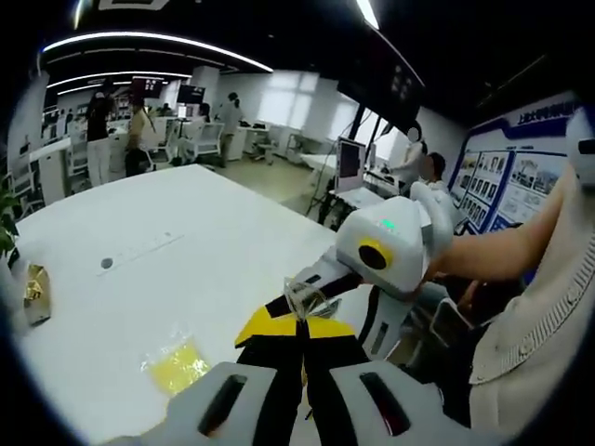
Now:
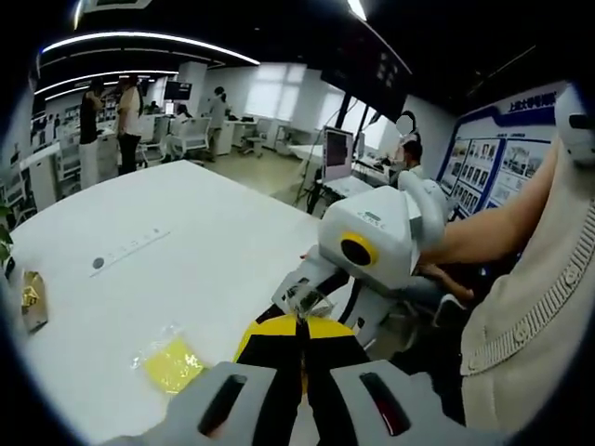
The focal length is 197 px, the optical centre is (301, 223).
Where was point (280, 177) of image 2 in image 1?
[290, 185]
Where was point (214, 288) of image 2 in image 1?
[224, 295]
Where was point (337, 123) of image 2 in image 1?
[351, 134]
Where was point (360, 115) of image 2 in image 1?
[372, 126]
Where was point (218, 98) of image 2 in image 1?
[231, 104]
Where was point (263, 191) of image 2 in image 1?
[274, 199]
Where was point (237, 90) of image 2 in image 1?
[250, 96]
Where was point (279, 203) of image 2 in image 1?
[290, 211]
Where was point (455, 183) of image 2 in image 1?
[463, 196]
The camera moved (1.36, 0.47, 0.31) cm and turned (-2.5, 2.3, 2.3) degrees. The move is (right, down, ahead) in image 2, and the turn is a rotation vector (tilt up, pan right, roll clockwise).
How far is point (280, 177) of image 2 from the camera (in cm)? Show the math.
Match in image 1: (290, 185)
Lens distortion: small
With the camera's turn undone = (290, 185) rotated by (2.5, -2.3, -2.3) degrees = (280, 177)
Disparity in x = 280 - 280 = 0 px, too small to triangulate
Depth ≈ 345.2 cm
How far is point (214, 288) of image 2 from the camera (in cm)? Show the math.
Match in image 1: (224, 295)
Lens distortion: too large to triangulate
Depth ≈ 37.8 cm
